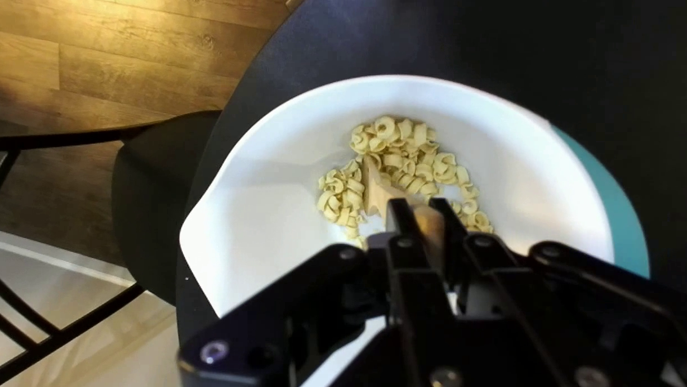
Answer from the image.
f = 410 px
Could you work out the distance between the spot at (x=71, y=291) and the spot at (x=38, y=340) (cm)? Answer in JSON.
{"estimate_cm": 68}
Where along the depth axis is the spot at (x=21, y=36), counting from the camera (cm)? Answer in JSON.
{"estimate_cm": 146}
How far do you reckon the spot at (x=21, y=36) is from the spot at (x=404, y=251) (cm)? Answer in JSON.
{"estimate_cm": 186}
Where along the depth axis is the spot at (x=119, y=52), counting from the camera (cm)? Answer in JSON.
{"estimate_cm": 139}
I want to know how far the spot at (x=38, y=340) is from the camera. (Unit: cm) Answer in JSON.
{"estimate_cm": 85}
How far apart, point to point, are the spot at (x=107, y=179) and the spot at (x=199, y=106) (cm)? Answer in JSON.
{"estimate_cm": 47}
